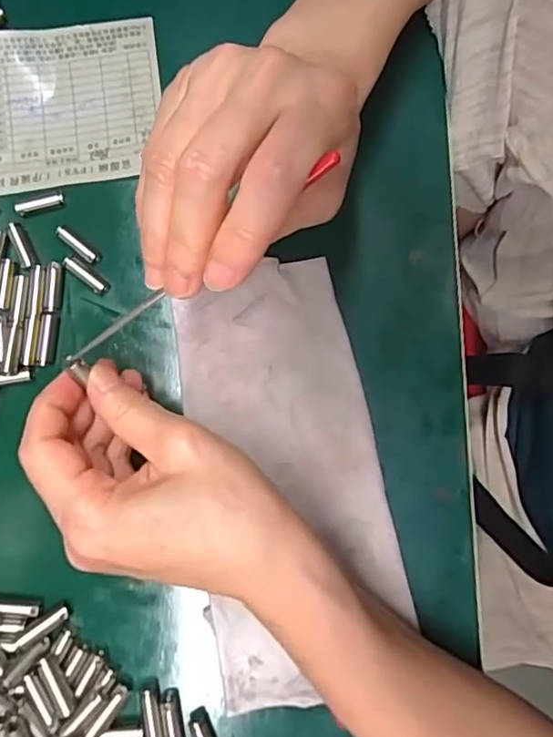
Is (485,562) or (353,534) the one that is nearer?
(353,534)

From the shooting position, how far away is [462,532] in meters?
0.29

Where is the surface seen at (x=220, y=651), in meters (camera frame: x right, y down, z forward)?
(-0.026, 0.124, 0.287)

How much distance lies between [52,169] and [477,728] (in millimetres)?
300

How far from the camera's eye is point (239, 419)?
28.8 cm

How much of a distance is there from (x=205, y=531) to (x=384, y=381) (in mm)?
120

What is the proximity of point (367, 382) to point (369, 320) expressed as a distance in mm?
30

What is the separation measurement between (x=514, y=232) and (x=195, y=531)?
246mm

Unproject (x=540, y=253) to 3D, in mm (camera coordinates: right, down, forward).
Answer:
(153, -68, 352)

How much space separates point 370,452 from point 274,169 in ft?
0.53

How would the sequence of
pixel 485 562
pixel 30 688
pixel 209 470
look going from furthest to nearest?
pixel 485 562
pixel 30 688
pixel 209 470

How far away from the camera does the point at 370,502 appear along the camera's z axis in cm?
28.7

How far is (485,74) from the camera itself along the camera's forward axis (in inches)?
10.49

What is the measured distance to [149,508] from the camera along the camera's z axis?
0.704 ft

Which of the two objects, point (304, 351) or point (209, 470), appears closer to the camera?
point (209, 470)

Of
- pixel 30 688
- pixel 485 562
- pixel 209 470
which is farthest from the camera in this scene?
pixel 485 562

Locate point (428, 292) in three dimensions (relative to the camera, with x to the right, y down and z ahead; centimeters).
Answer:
(7.4, -3.8, 29.6)

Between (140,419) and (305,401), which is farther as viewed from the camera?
(305,401)

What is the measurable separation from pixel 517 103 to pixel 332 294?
12.0 cm

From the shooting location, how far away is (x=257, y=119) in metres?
0.17

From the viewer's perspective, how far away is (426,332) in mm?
295

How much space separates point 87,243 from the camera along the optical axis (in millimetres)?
290

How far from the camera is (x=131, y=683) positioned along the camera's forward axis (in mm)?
281
